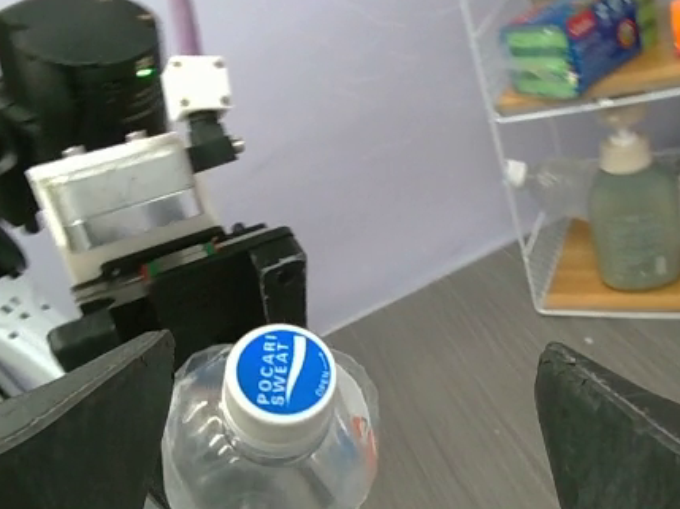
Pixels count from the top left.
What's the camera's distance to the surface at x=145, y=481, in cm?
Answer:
13 cm
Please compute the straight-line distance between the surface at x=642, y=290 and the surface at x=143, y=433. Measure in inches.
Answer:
24 in
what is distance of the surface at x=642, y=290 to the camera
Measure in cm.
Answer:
63 cm
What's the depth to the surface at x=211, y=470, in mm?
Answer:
175 mm
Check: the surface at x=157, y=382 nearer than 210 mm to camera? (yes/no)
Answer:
Yes
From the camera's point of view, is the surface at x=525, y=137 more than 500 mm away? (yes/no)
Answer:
Yes
